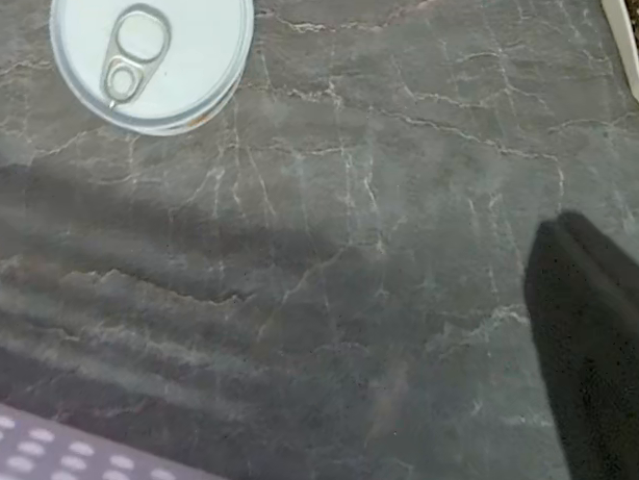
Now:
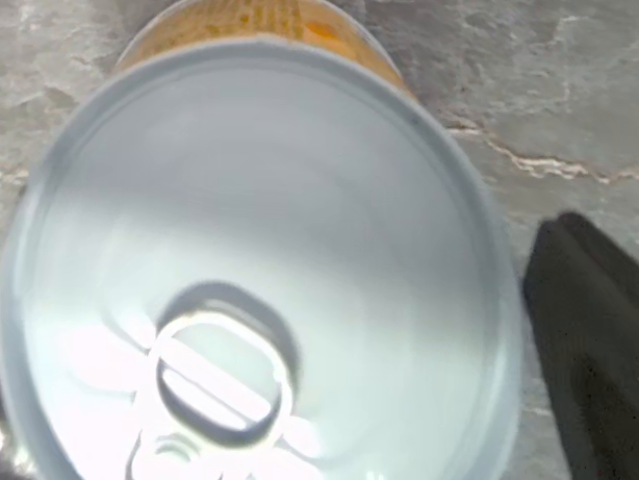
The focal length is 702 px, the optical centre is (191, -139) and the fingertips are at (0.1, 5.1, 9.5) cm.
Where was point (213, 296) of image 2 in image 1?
[137, 9]
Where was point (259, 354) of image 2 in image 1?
[155, 30]
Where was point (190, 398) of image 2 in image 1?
[128, 49]
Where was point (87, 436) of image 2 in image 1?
[87, 73]
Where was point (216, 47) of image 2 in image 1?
out of view
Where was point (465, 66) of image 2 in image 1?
out of view
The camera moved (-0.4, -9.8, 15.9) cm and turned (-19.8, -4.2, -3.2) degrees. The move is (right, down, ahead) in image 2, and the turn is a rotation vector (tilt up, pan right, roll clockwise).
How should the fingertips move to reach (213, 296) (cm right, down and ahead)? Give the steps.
In image 1: (137, 9)
Lens distortion: small
Without the rotation = (137, 9) rotated by (19.8, 4.2, 3.2) degrees = (188, -238)
Parallax in y = -238 - 296 = -534 px
Pixels from centre = -238 - (-139) = -99 px
Depth = (focal length · move down - pixels from centre · move ahead) / parallax = (702 · (-9.8) - (-99) · 15.9) / (-534) = (-6879.6 - (-1574.1)) / (-534) = -5305.5 / (-534) = 9.9 cm
Right of the camera ≈ 0.3 cm
Down from the camera ≈ 5.8 cm
Offset = (right, down, depth) - fingertips = (0.3, 5.8, 9.9) - (0.1, 5.1, 9.5) = (0.2, 0.7, 0.4) cm
Would the fingertips close on that exact spot? yes
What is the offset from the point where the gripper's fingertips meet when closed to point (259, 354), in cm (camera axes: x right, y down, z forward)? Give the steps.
In image 1: (155, 30)
Lens distortion: small
Without the rotation = (155, 30) rotated by (19.8, 4.2, 3.2) degrees = (205, -217)
Parallax in y = -217 - 354 = -571 px
Pixels from centre = -217 - (-139) = -78 px
Depth = (focal length · move down - pixels from centre · move ahead) / parallax = (702 · (-9.8) - (-78) · 15.9) / (-571) = (-6879.6 - (-1240.2)) / (-571) = -5639.4 / (-571) = 9.9 cm
Right of the camera ≈ 1.0 cm
Down from the camera ≈ 6.5 cm
Offset = (right, down, depth) - fingertips = (1.0, 6.5, 9.9) - (0.1, 5.1, 9.5) = (0.9, 1.4, 0.4) cm
Would the fingertips close on that exact spot? maybe
